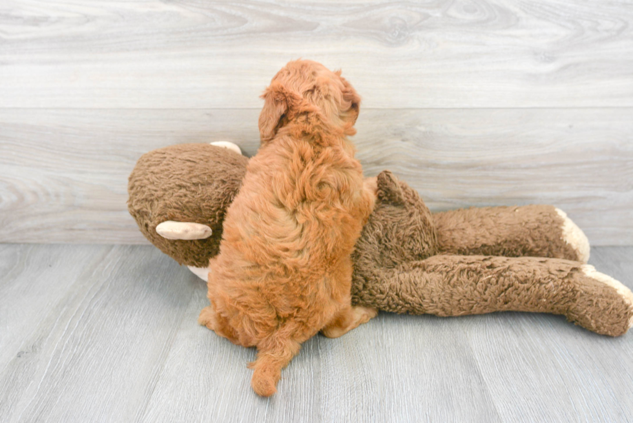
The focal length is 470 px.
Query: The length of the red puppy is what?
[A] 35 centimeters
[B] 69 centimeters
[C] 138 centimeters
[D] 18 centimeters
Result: A
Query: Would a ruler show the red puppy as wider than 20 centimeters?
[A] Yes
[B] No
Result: B
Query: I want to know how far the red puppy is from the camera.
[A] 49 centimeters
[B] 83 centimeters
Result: A
